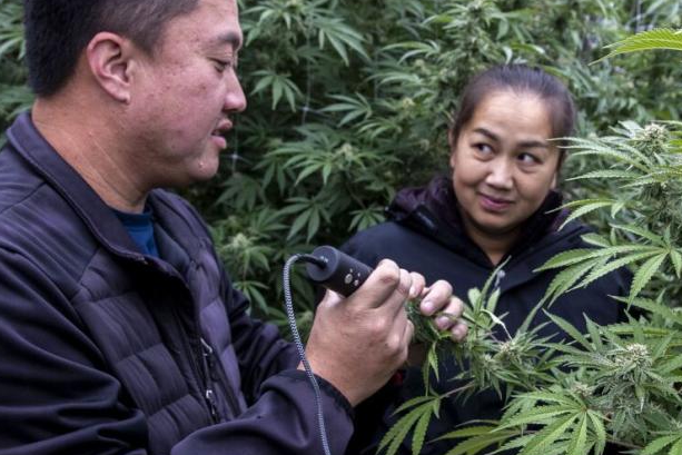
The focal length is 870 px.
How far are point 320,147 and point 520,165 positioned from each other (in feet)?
3.20

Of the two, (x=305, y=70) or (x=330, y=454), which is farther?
(x=305, y=70)

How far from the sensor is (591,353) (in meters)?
1.35

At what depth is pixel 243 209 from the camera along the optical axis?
3070mm

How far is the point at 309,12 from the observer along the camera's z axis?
2.94 metres

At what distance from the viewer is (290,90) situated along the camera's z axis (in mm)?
2977

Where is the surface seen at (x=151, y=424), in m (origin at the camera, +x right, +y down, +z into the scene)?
(-0.30, 0.32, 1.43)

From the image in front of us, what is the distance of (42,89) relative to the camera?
5.14ft

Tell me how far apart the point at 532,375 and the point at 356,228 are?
60.7 inches

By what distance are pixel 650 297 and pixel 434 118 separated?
108cm

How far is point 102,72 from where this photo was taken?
1.51 meters

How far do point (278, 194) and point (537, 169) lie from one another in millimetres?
1247

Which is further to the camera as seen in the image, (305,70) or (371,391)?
(305,70)

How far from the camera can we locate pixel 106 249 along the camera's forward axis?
1.48 m

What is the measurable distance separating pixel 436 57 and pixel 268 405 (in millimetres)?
1773

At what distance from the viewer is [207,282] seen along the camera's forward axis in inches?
72.8

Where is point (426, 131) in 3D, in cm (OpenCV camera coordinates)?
(28, -31, 283)

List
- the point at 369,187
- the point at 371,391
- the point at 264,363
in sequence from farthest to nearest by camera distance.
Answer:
the point at 369,187
the point at 264,363
the point at 371,391

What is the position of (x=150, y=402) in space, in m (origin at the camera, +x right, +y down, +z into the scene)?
(-0.30, 0.28, 1.45)

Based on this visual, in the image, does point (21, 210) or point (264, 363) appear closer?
point (21, 210)

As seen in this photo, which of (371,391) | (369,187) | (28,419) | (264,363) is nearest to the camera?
(28,419)

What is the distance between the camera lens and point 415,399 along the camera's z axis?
1.50m

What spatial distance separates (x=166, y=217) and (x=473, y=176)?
0.77 metres
